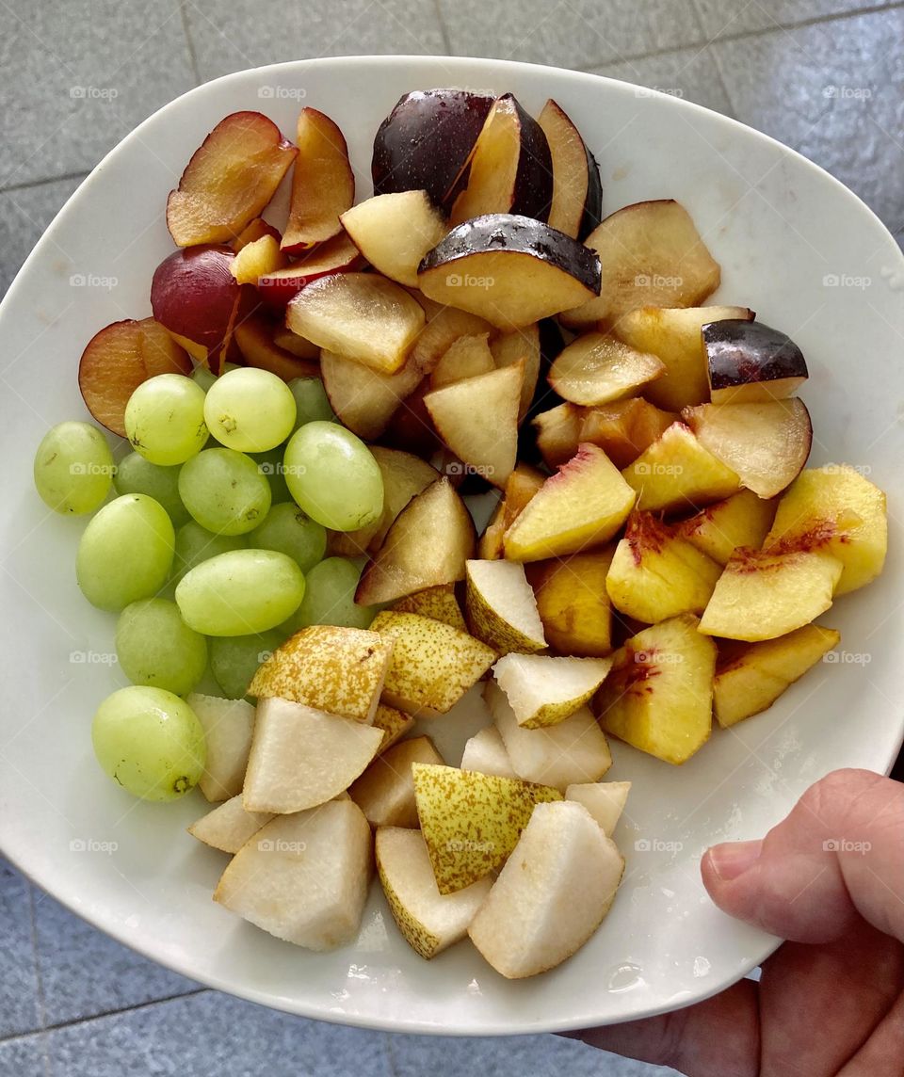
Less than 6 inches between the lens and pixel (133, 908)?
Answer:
nope
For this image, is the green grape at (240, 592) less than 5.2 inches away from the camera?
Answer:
nope
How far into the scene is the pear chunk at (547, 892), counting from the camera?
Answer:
about 12.1 inches
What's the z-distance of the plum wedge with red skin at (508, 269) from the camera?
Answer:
about 12.6 inches
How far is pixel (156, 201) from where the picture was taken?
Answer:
about 13.9 inches
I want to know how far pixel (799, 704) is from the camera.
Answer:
about 12.9 inches
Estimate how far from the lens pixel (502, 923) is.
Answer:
about 12.3 inches
